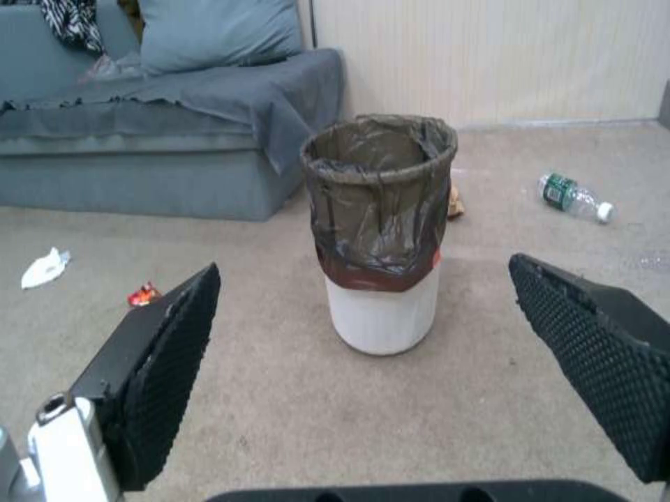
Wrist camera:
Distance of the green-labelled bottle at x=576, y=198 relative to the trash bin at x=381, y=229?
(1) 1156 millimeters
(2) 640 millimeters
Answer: 2
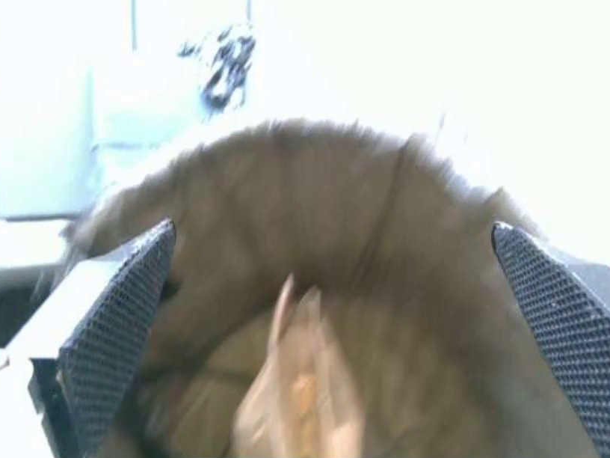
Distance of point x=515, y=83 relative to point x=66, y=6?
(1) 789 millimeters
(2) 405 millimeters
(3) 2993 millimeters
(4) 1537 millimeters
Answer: 4
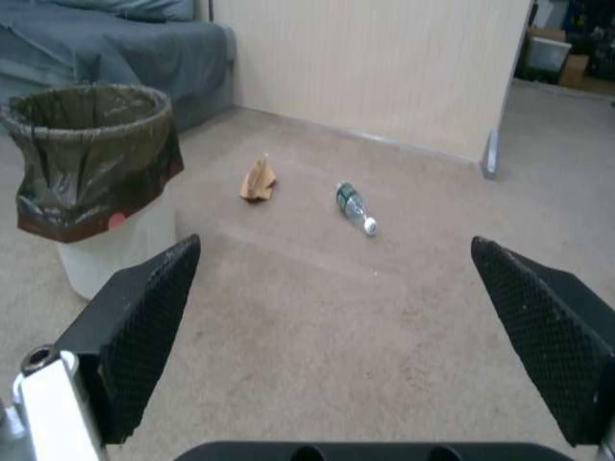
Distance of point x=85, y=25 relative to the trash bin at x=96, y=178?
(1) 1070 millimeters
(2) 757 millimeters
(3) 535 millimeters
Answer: 2
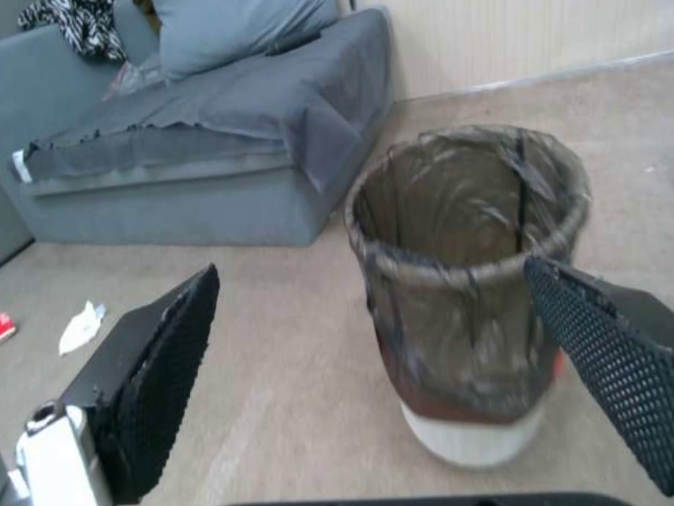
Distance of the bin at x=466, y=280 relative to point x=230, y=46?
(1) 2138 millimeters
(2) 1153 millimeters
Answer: 2
